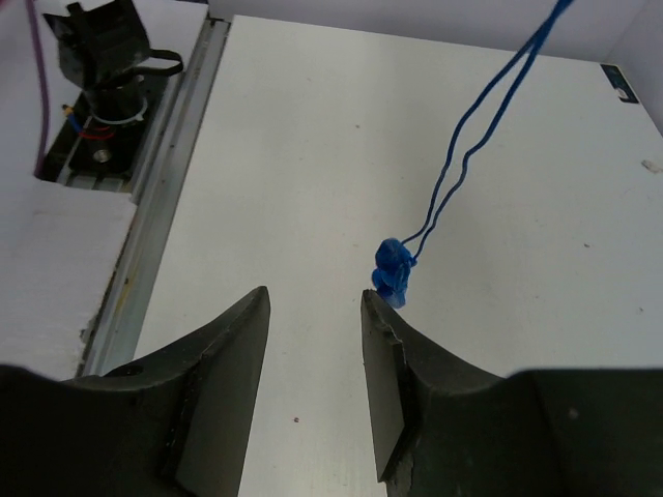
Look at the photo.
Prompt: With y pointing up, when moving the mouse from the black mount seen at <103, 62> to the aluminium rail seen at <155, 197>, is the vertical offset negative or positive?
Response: negative

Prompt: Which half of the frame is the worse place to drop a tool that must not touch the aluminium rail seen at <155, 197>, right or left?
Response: left

